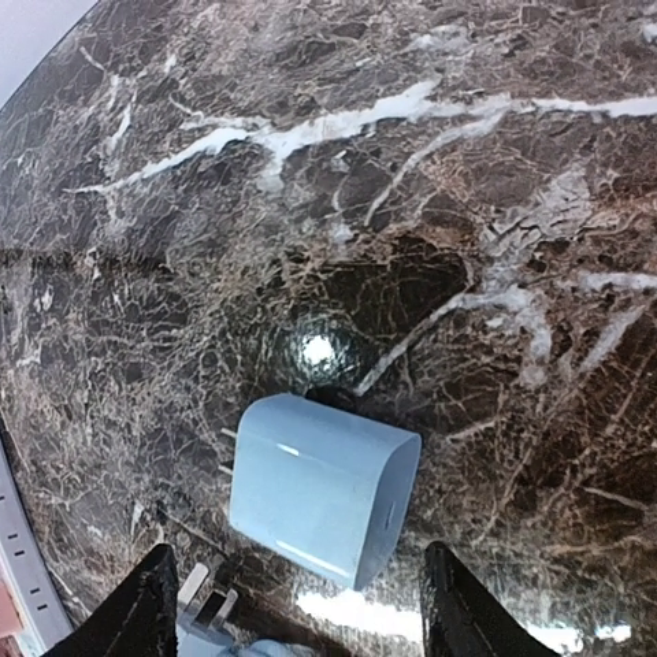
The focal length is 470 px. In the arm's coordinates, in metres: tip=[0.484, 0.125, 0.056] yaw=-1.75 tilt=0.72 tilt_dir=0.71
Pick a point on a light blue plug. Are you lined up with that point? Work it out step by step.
Light blue plug: pixel (323, 486)
Spot straight below the gripper: (331, 543)
Offset right in the picture ≈ -0.003 m
Offset up in the picture ≈ 0.015 m
Picture right, in the arm's axes = (cos(yaw), sin(yaw)) = (cos(-1.75), sin(-1.75)) = (-0.178, -0.984)
Picture up, in the arm's axes = (-sin(yaw), cos(yaw)) = (0.984, -0.178)
Move = offset right · picture right + offset up · picture up = -0.003 · (-0.178, -0.984) + 0.015 · (0.984, -0.178) = (0.015, 0.000) m
Target = tip + move = (0.484, 0.125) + (0.015, 0.000) = (0.499, 0.125) m
Length of the move = √(0.015² + 0.000²) = 0.015 m
Lined up (within 0.02 m)? 0.015 < 0.02, so yes
